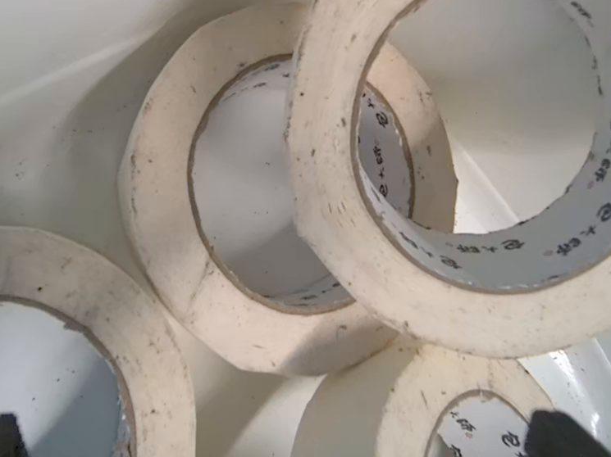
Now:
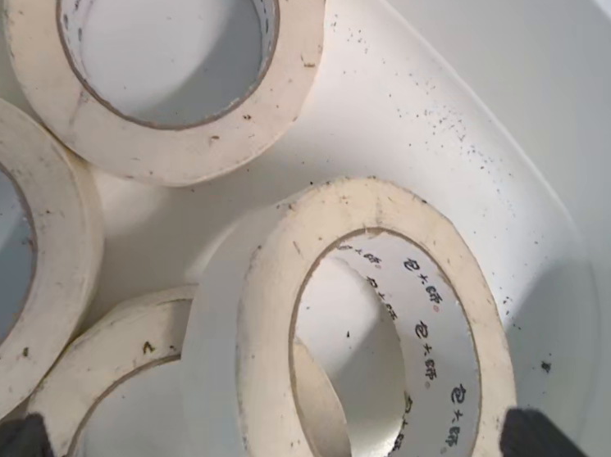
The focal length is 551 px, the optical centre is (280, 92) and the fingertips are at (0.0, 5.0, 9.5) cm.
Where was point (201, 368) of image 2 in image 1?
out of view
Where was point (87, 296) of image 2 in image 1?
out of view
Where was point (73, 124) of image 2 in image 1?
[193, 301]
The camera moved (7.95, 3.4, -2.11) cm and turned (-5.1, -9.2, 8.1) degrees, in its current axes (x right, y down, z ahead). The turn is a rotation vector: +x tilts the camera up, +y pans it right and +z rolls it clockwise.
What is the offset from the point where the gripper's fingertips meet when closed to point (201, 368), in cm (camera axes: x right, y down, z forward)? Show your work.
In image 1: out of view, so can't triangulate
Estimated depth ≈ 15.7 cm
Right of the camera ≈ -2.3 cm
Down from the camera ≈ 7.4 cm
From the fingertips = (right, down, depth) − fingertips = (-2.3, 7.4, 15.7) − (0.0, 5.0, 9.5) = (-2.3, 2.4, 6.2) cm
Would the fingertips close on that exact spot? no
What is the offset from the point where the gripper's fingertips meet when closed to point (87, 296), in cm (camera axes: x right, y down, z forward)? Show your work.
In image 1: out of view, so can't triangulate
Estimated depth ≈ 18.7 cm
Right of the camera ≈ -6.6 cm
Down from the camera ≈ 6.5 cm
From the fingertips = (right, down, depth) − fingertips = (-6.6, 6.5, 18.7) − (0.0, 5.0, 9.5) = (-6.6, 1.5, 9.2) cm
Would the fingertips close on that exact spot? no
